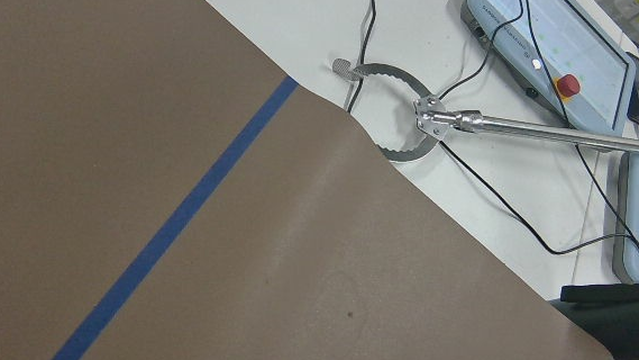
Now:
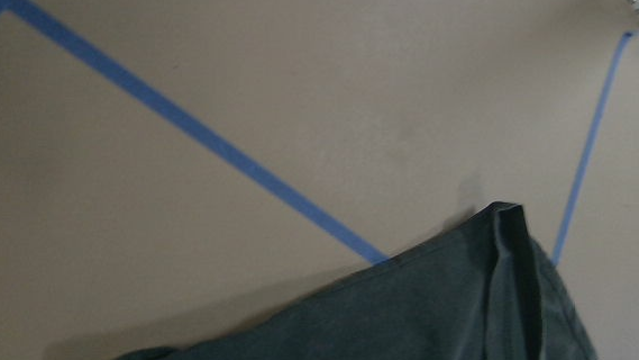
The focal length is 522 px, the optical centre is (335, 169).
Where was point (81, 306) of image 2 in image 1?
out of view
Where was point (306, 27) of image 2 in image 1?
out of view
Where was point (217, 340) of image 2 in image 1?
out of view
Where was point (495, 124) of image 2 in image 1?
out of view
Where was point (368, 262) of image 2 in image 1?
out of view
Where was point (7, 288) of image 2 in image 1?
out of view
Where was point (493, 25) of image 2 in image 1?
out of view
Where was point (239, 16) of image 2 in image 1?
out of view
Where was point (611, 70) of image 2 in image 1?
out of view
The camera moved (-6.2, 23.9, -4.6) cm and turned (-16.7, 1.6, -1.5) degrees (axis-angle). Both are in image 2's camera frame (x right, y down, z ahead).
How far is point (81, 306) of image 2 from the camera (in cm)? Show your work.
Match in image 1: out of view, so can't triangulate
Depth ≈ 24.2 cm
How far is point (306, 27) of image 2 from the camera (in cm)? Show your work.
Match in image 1: out of view, so can't triangulate
Depth ≈ 32.3 cm
